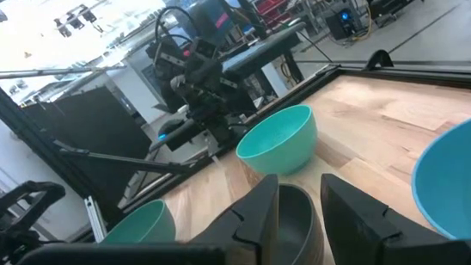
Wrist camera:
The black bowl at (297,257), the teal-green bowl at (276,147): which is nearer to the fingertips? the black bowl
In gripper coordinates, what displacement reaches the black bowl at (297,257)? 0.9 cm right, 11.2 cm down and 7.7 cm forward
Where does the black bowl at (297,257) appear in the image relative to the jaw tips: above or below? below
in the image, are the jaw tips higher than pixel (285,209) yes
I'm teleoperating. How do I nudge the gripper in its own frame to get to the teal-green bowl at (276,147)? 0.6 cm left, 10.6 cm down and 28.5 cm forward
